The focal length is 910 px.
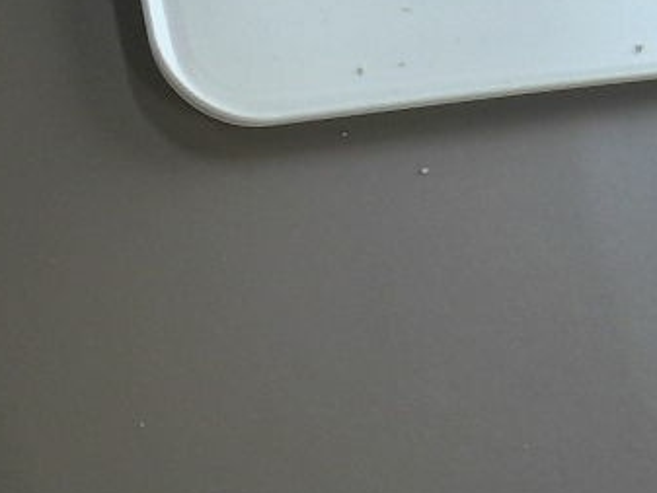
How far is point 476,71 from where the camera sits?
346 mm

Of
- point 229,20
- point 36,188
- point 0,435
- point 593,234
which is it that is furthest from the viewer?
point 593,234

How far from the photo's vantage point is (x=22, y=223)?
0.918 feet

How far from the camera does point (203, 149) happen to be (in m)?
0.305

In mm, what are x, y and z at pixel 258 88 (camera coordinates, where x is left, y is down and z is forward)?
(24, -54, 315)

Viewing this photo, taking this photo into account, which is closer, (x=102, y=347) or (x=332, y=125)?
(x=102, y=347)

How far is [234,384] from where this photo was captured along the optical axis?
0.289 m

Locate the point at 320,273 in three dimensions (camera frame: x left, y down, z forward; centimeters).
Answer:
(0.3, 0.9, 30.8)

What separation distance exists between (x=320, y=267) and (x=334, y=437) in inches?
2.25

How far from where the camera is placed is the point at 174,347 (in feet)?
0.937

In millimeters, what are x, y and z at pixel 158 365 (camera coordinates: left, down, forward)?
(54, 38, 283)

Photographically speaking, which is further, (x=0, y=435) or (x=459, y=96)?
(x=459, y=96)

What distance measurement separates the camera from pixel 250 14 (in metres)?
0.322

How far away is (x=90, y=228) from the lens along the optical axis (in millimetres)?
286

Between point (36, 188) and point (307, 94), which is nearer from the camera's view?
point (36, 188)

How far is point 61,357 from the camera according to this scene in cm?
27.4

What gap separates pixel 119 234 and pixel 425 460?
126mm

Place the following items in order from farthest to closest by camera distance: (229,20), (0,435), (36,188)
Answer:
(229,20) > (36,188) > (0,435)

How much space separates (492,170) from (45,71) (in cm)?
16.1

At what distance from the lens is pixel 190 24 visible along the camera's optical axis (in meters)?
0.314

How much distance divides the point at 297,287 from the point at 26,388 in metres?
0.093

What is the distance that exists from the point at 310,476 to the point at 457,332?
0.241 feet

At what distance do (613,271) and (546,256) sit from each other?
2.8 centimetres
